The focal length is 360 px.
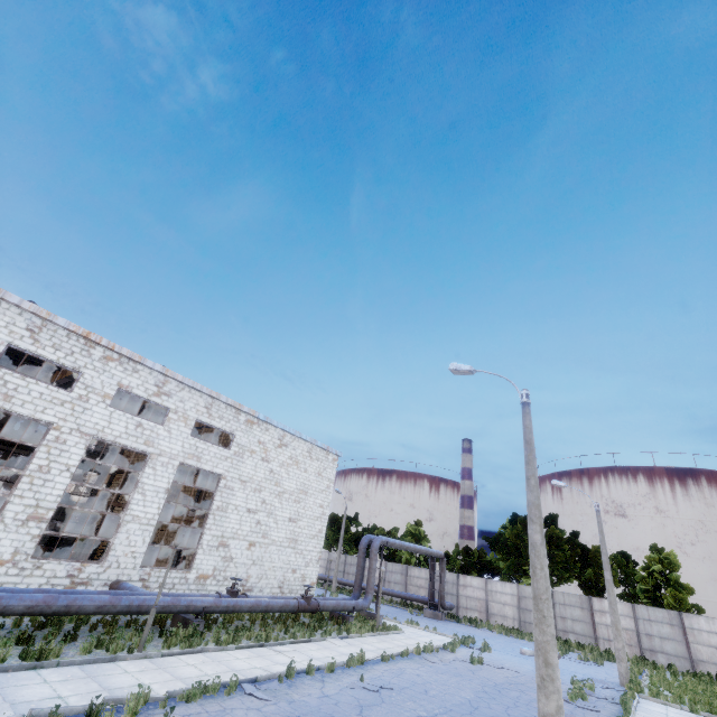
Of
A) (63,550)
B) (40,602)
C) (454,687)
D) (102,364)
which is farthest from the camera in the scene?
(63,550)

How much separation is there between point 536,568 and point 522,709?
849cm

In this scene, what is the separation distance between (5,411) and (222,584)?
14.0m

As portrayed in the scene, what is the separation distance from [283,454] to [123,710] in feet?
58.6

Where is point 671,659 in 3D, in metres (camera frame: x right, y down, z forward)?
(22.94, 22.04, 26.27)

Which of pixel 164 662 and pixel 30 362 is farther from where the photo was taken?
pixel 30 362

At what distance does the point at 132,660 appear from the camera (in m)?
11.2

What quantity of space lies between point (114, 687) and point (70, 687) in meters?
0.99

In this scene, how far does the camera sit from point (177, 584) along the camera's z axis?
61.5 ft

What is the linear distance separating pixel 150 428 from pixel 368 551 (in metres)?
36.6

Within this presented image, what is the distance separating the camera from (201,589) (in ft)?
64.4

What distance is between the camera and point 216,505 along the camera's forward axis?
69.6ft

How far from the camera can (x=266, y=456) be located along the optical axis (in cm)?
2470

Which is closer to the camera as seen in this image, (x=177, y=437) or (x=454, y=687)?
(x=454, y=687)

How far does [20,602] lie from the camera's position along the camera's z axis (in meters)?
11.0

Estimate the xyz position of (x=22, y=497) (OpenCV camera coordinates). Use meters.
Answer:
(-13.67, 5.68, 14.60)

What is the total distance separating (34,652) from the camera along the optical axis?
32.7ft

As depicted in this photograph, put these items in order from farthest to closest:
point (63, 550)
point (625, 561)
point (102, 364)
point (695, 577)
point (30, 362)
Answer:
point (695, 577)
point (625, 561)
point (63, 550)
point (30, 362)
point (102, 364)

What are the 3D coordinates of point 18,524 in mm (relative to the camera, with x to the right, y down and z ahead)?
(-13626, 6667, 14367)

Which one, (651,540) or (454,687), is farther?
(651,540)

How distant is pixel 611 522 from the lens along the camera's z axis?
79938mm

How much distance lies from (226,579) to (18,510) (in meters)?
11.2

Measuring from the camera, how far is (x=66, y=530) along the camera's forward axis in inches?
1752
